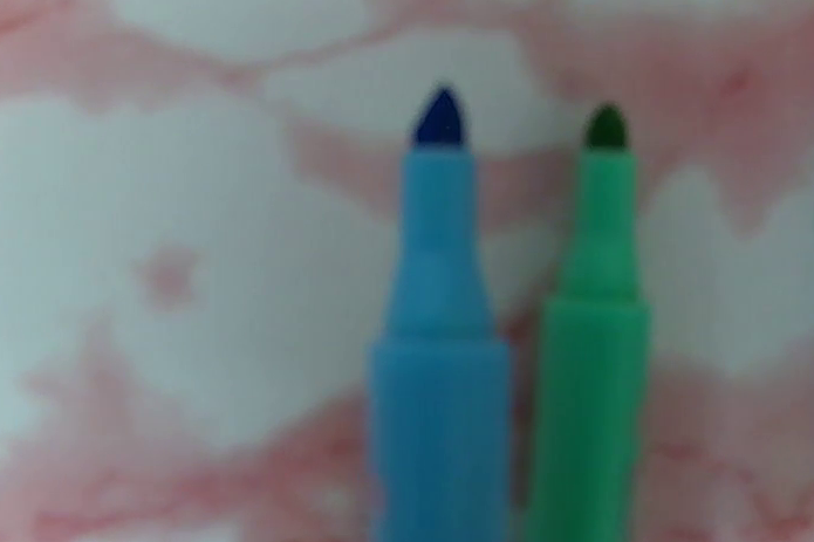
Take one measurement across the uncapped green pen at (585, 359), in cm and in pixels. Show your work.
Actual size ≈ 1.5 cm
Opposite edges: (537, 355), (647, 365)
Apparent size = √((647 - 537)² + (365 - 355)²) = 110 px
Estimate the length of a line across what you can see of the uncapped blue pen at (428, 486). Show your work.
Actual size ≈ 1.3 cm
Opposite edges: (377, 486), (510, 486)
Apparent size = 510 - 377 = 133 px
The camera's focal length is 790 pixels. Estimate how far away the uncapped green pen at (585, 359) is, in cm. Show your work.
Depth = focal length · actual size / apparent size = 790 · 1.5 / 110 = 10.8 cm
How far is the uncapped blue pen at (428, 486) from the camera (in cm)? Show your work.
Depth = focal length · actual size / apparent size = 790 · 1.3 / 133 = 7.7 cm
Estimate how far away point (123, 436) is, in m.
0.11
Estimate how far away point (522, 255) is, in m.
0.11
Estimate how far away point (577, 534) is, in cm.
9.9
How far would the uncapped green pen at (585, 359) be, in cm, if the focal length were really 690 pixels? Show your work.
Depth = focal length · actual size / apparent size = 690 · 1.5 / 110 = 9.4 cm
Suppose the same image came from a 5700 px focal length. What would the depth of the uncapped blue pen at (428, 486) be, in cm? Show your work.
Depth = focal length · actual size / apparent size = 5700 · 1.3 / 133 = 55.7 cm
